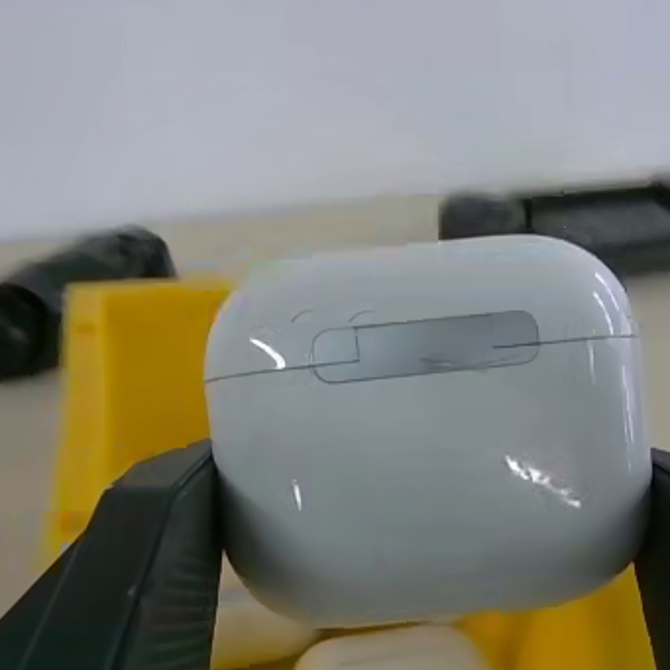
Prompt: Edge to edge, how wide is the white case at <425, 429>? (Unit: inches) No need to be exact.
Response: 2 inches

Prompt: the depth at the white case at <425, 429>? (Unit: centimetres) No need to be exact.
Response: 9 centimetres

